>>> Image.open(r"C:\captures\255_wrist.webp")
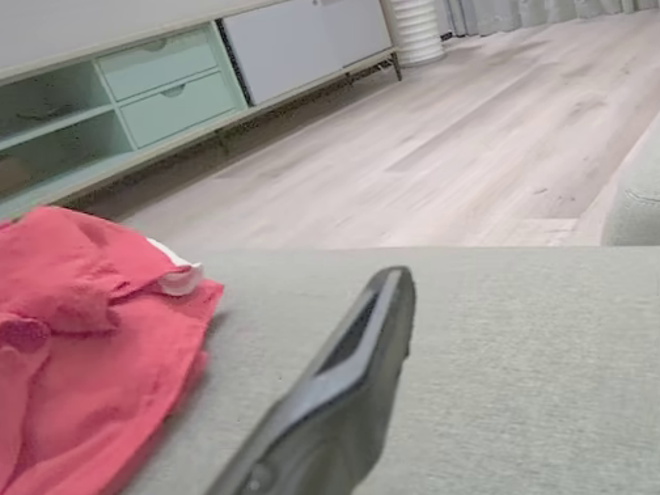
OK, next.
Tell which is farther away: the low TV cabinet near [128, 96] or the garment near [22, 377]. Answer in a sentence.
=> I think the low TV cabinet.
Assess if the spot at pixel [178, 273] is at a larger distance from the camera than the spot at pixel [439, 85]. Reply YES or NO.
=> NO
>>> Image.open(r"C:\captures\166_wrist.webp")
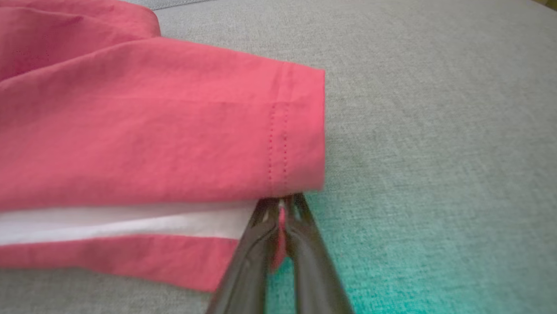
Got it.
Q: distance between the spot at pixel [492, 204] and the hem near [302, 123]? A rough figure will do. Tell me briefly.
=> 0.1 m or so.
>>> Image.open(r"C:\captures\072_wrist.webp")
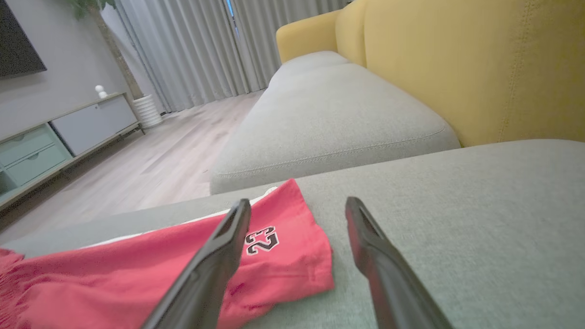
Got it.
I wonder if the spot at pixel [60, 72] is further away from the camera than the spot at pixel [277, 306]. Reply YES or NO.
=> YES
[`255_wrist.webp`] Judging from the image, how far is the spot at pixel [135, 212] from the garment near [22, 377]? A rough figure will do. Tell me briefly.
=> Approximately 2.0 m.
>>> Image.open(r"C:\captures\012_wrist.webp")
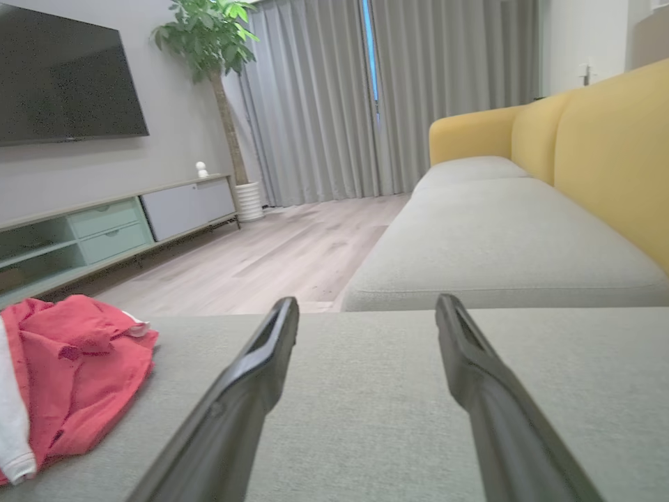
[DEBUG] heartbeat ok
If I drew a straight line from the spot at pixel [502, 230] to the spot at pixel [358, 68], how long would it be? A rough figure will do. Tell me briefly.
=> ~3.3 m
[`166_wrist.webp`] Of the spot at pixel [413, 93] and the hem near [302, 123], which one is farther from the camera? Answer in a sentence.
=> I think the spot at pixel [413, 93].
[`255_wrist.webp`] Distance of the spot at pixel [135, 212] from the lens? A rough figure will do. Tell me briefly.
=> Somewhere near 2.3 m.
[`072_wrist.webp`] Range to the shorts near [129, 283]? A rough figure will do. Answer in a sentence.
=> It's about 0.2 m away.
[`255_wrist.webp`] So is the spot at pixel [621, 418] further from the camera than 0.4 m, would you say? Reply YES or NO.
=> NO
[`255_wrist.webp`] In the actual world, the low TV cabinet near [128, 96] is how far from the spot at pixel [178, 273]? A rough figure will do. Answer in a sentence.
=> That's roughly 1.9 m.
